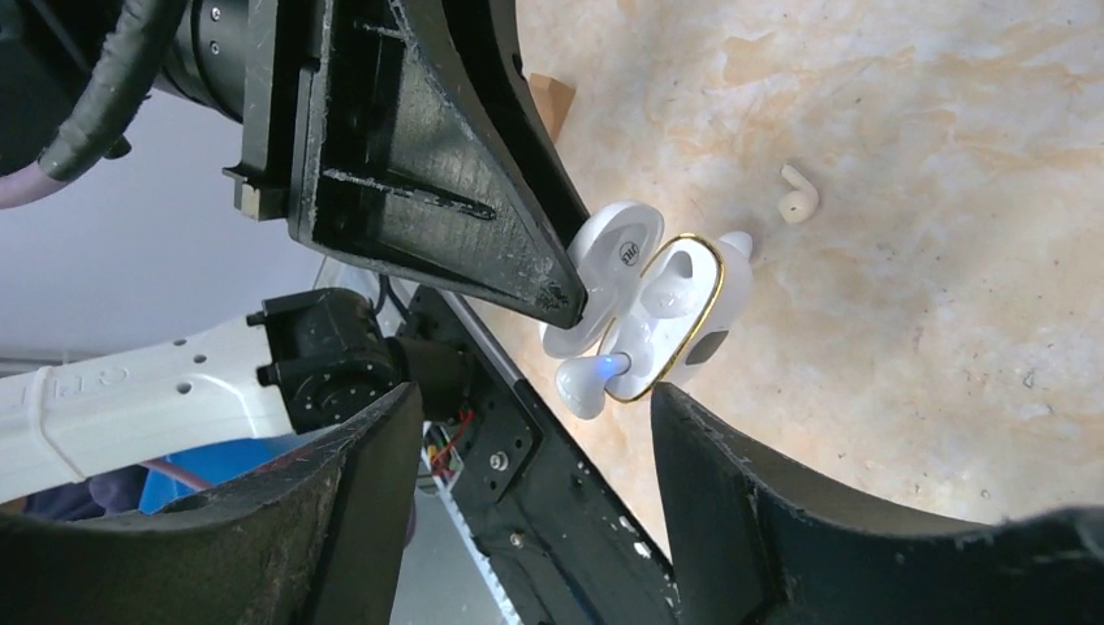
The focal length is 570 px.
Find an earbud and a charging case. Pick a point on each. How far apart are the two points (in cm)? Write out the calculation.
Earbud: pixel (585, 374), depth ≈ 16.0 cm
Charging case: pixel (668, 292), depth ≈ 15.5 cm
Difference across the image ≈ 3.2 cm
Depth difference = 16.0 − 15.5 = 0.5 cm
Straight-line distance = √(difference across the image² + depth difference²) = √(3.2² + 0.5²) = 3.2 cm
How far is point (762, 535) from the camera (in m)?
0.07
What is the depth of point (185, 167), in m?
0.53
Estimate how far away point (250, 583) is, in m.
0.06
